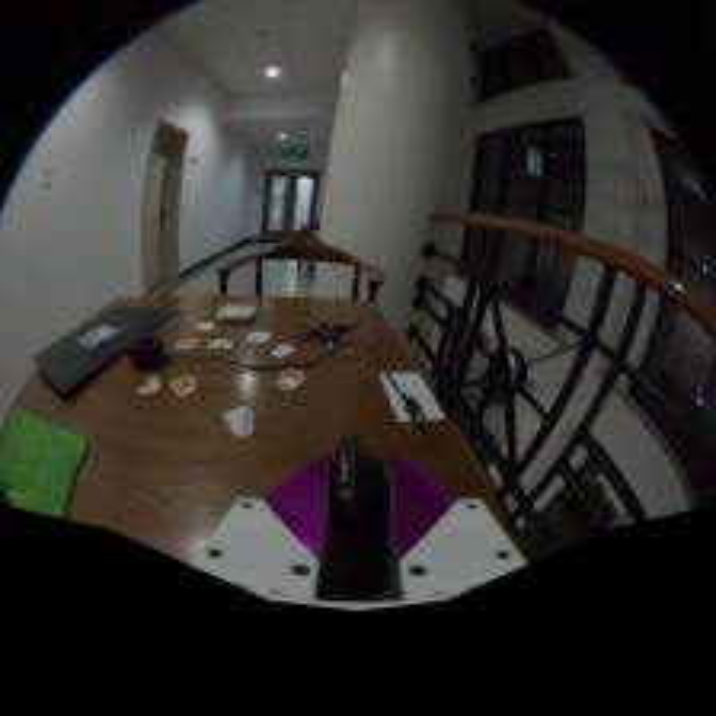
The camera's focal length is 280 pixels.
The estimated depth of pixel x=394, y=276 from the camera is 1.41 m.
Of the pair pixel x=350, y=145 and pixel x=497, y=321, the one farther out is pixel x=350, y=145.
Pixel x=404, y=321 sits 1.54 m from the camera.
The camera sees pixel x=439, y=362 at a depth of 1.46 m.
